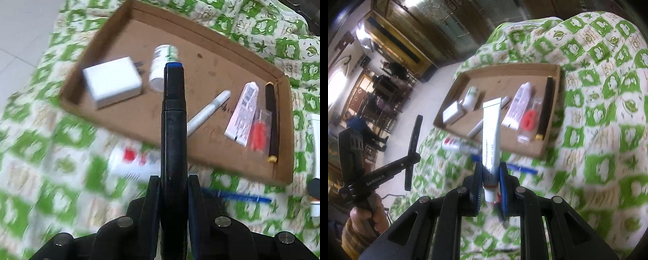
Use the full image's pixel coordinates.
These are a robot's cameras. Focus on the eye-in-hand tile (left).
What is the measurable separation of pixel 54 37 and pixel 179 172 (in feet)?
1.151

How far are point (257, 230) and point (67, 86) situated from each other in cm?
27.8

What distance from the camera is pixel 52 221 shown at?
163 millimetres

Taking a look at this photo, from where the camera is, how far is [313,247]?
0.201 m

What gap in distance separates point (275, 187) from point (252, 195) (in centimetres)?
4.7

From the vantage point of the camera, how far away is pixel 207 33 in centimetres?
30.1

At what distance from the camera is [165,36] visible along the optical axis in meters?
0.306

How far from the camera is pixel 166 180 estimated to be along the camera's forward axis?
0.106 metres

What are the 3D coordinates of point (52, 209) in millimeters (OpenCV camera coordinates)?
(-103, 75, 168)

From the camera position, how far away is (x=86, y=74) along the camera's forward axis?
215 millimetres

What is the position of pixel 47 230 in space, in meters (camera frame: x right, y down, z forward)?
(-0.105, 0.092, 0.157)

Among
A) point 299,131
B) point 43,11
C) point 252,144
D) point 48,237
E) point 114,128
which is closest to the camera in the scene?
point 48,237

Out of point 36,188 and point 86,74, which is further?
point 86,74

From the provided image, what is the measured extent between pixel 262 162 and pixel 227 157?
60 mm

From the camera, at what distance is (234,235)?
0.220 feet

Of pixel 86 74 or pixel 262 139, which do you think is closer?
pixel 86 74

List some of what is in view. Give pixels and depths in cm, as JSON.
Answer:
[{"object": "white charger", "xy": [112, 86], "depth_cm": 21.6}, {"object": "black marker", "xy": [172, 115], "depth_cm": 11.6}, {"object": "pink-white tube", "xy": [244, 115], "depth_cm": 27.6}, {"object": "white pen", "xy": [208, 112], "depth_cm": 25.9}, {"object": "dark stick", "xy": [271, 122], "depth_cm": 28.7}, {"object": "blue pen", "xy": [237, 196], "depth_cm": 23.9}]

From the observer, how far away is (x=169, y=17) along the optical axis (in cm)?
29.2
